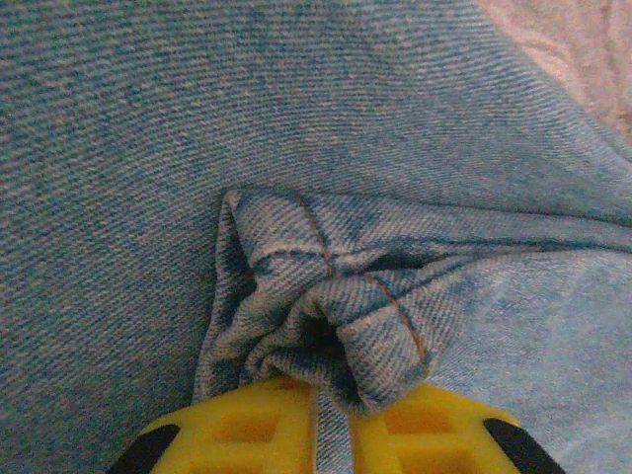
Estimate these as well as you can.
**How far into the scene is the surface at x=69, y=356, counting from the camera (inches)? Use a full sentence.**
The estimated depth of the surface at x=69, y=356 from the camera is 3.1 inches.

**I need to know: is the surface at x=591, y=58 nearer the camera than the surface at x=323, y=167 is?**
Nope.

**please estimate depth for the surface at x=505, y=128
Give it in inches. Use a full sentence.**
The surface at x=505, y=128 appears at a camera distance of 4.4 inches.

**The surface at x=17, y=288 — depth (inches)? Use a full sentence.**
Measured from the camera, the surface at x=17, y=288 is 2.8 inches away.

**Range to the surface at x=227, y=80 (inches)? Use a full sentence.**
From the viewpoint of this photo, the surface at x=227, y=80 is 3.0 inches away.

